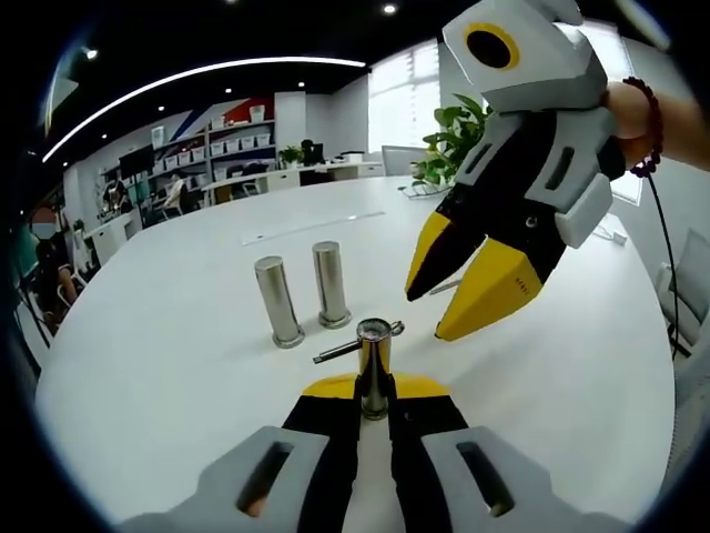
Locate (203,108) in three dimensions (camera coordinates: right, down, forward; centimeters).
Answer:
(-379.8, -371.1, 337.7)

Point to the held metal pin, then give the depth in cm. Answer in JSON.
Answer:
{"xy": [375, 361], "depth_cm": 9.1}

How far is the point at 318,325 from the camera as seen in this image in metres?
0.18

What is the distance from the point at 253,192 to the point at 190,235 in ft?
13.15

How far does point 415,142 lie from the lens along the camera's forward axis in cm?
325.3

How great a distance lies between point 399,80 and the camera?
3045 millimetres

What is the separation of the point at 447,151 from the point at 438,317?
682 millimetres

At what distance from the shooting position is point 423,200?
0.62 m

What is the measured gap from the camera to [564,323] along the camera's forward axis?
161 millimetres

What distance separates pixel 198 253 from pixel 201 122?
5779 mm

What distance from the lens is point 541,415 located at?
0.09 metres

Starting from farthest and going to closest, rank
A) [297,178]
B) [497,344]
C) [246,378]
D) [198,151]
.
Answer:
[198,151] > [297,178] > [497,344] > [246,378]

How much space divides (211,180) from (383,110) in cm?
380.7

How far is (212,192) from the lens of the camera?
3.29m

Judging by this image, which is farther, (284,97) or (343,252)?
(284,97)

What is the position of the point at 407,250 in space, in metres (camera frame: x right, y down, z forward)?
(0.051, -0.026, 0.311)

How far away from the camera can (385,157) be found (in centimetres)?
154.0

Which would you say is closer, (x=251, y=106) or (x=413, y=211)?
(x=413, y=211)
